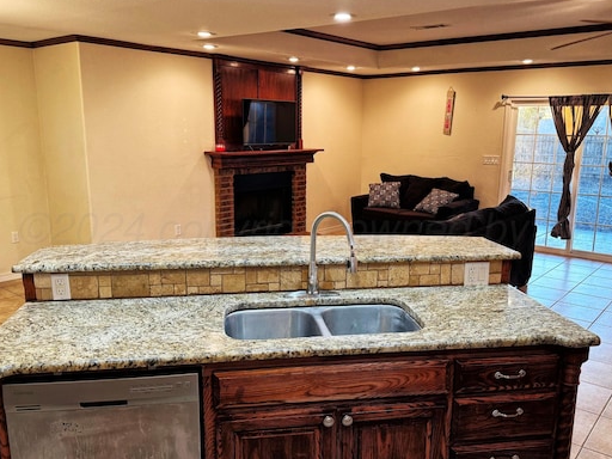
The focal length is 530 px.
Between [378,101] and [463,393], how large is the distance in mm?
6874

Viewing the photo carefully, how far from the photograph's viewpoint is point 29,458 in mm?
1640

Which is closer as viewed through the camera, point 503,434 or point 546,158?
point 503,434

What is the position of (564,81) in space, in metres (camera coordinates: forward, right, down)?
(6.48, 3.21, -1.83)

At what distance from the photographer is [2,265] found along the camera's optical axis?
17.9 ft

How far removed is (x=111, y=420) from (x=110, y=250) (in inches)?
37.8

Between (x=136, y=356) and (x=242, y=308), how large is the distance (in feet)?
1.88

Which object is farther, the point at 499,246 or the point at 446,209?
the point at 446,209

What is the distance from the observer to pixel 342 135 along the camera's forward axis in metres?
8.01

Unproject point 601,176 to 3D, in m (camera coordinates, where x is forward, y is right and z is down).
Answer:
(6.43, 3.65, -0.66)

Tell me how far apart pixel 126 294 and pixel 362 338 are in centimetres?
102

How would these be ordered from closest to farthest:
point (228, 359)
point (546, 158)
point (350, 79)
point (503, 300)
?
point (228, 359) < point (503, 300) < point (546, 158) < point (350, 79)

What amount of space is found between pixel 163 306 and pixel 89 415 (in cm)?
54

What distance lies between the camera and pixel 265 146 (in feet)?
21.7

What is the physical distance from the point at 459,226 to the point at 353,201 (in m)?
3.14

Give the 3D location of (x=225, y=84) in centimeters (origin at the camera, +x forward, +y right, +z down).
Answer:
(615, -92, -167)

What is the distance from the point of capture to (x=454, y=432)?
1825 millimetres

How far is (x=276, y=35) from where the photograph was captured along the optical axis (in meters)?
5.65

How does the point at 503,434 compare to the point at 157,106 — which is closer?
the point at 503,434

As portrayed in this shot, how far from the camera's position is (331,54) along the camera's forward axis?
20.7 feet

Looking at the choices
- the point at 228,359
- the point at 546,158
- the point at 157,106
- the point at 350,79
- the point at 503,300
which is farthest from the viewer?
the point at 350,79

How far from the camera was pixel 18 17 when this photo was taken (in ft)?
13.1

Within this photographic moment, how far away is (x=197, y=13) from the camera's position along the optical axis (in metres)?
3.69
